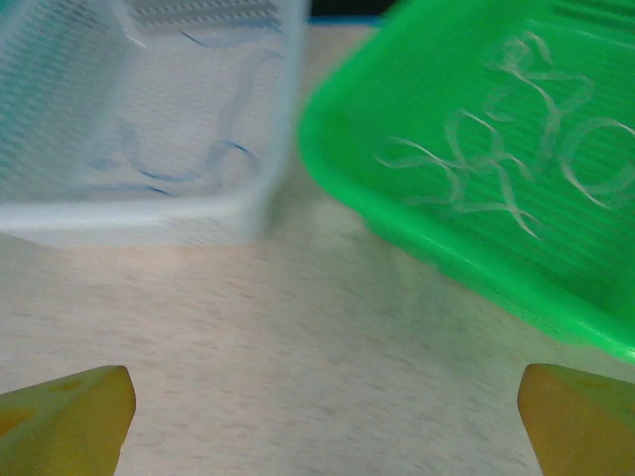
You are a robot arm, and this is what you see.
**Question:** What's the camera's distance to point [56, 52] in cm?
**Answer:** Approximately 36.1 cm.

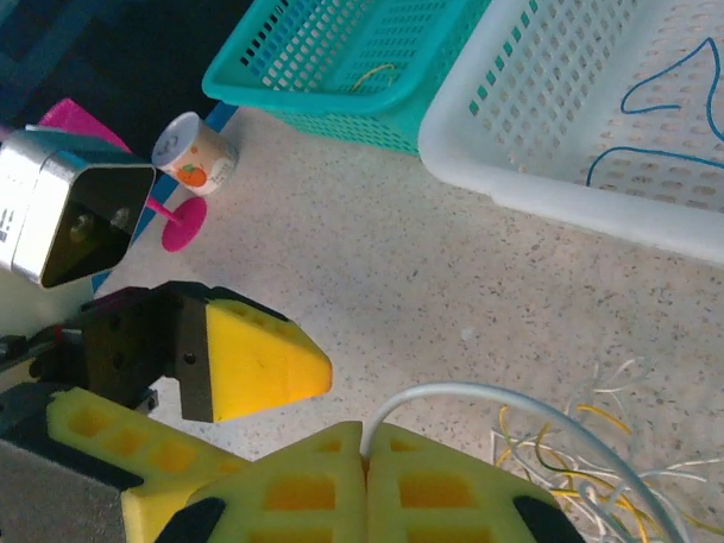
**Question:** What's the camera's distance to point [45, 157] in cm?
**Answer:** Approximately 12.7 cm.

